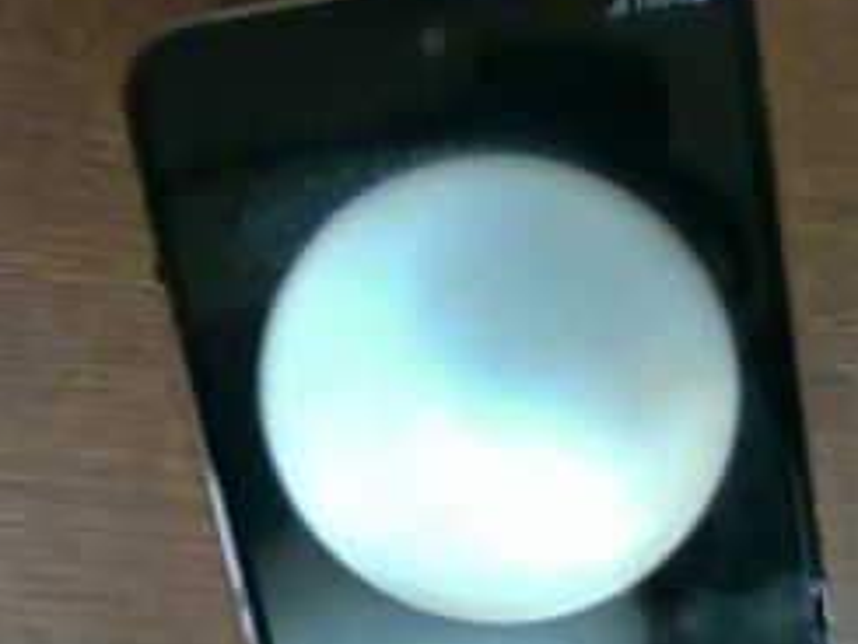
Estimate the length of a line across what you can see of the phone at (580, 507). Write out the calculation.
Actual size ≈ 7.6 cm
Endpoints: (226, 553), (806, 478)
Size in pixels = √((806 − 226)² + (553 − 478)²) = 585 px
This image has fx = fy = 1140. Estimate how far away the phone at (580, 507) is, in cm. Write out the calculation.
Distance = focal length × actual size ÷ size in pixels = 1140 × 7.6 ÷ 585 = 14.8 cm
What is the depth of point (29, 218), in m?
0.142
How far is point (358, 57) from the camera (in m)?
0.134
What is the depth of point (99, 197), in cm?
14.2
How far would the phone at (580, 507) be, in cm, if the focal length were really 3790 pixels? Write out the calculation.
Distance = focal length × actual size ÷ size in pixels = 3790 × 7.6 ÷ 585 = 49.2 cm
